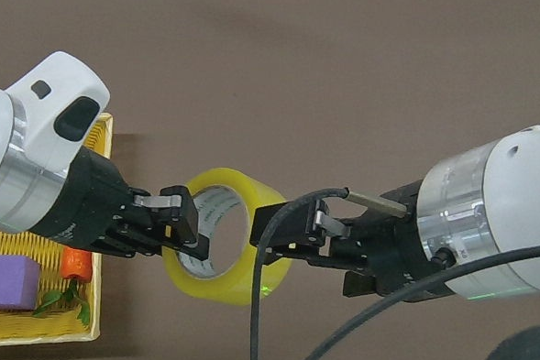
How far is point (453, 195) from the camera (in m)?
0.34
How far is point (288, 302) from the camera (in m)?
0.86
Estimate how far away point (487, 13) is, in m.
0.93
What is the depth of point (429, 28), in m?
0.93
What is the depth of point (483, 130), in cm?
89.8
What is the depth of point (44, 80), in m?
0.44
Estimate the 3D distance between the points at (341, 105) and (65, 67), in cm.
54.1
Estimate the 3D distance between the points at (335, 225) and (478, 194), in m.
0.12
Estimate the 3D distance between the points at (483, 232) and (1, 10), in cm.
82.1
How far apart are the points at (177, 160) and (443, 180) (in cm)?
57.5
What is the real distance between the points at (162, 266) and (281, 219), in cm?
45.5
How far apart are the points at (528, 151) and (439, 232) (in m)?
0.06
